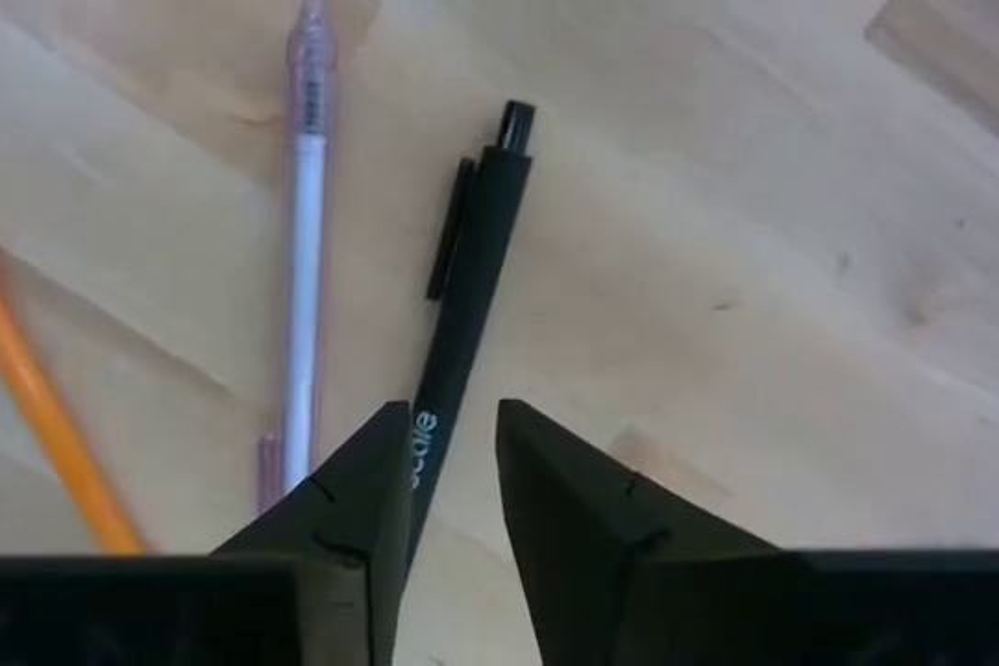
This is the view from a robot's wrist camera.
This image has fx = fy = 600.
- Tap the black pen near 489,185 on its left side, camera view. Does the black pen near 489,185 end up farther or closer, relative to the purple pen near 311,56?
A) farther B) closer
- A)
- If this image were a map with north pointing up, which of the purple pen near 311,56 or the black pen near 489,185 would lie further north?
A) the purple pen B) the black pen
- A)
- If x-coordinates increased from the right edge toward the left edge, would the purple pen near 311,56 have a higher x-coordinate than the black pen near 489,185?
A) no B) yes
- B)
